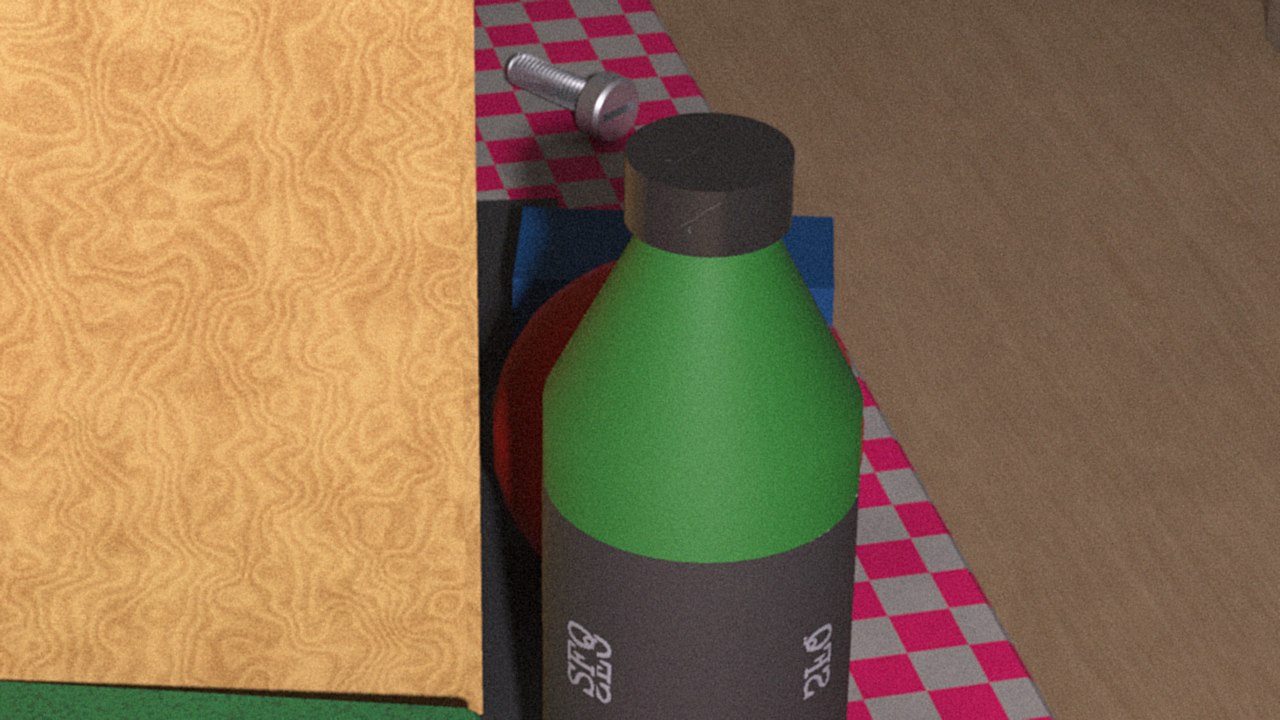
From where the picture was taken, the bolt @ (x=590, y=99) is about 97 centimetres away.
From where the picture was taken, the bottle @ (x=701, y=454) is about 62 centimetres away.
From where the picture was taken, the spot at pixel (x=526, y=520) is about 76 centimetres away.
